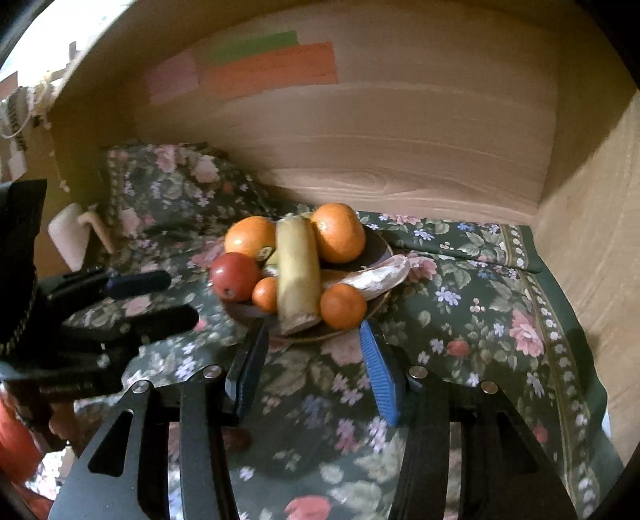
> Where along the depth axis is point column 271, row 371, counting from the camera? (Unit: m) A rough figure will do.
Around 0.19 m.
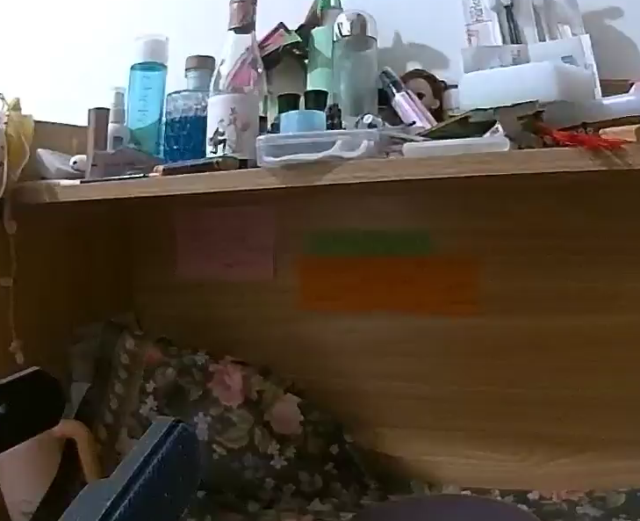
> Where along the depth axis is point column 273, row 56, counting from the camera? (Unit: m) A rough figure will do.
Around 0.56 m.
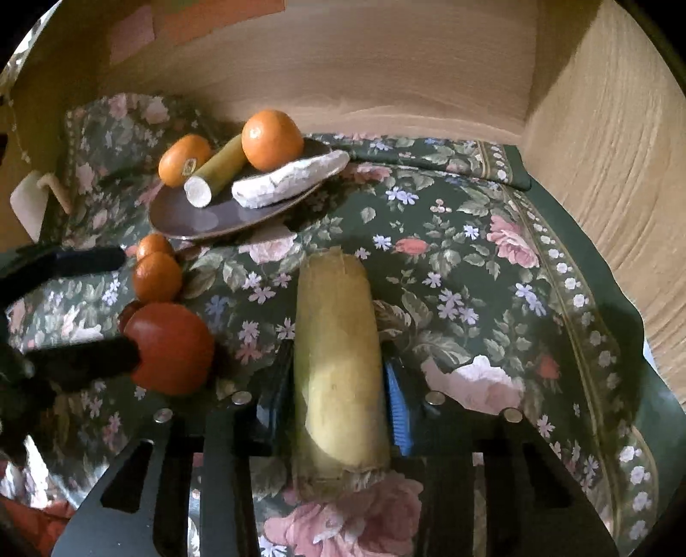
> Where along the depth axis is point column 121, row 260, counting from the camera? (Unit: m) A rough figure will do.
Around 0.13 m.
